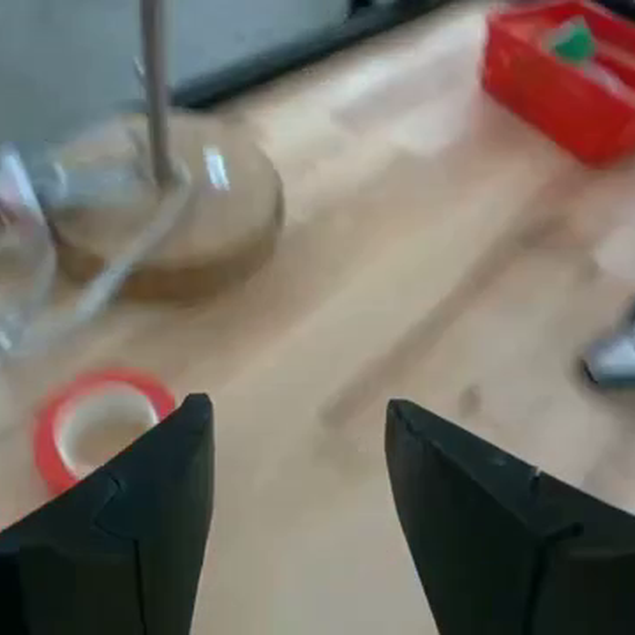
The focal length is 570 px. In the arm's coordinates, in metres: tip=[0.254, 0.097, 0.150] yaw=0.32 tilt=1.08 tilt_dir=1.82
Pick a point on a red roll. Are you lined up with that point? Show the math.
Red roll: at (101, 424)
Spot straight below the gripper: (227, 628)
Gap right in the image: about -0.062 m
Gap up in the image: about 0.085 m
Image right, in the arm's axes = (cos(yaw), sin(yaw)) = (cos(0.32), sin(0.32)) = (0.949, 0.315)
Image up, in the arm's axes = (-sin(yaw), cos(yaw)) = (-0.315, 0.949)
Move = gap right * image right + gap up * image up = -0.062 * (0.949, 0.315) + 0.085 * (-0.315, 0.949) = (-0.086, 0.061) m
Goal = tip + move = (0.254, 0.097) + (-0.086, 0.061) = (0.168, 0.158) m
Distance to move = sqrt((-0.086)^2 + 0.061^2) = 0.105 m
Lined up (within 0.02 m)? 0.105 >= 0.02, so no
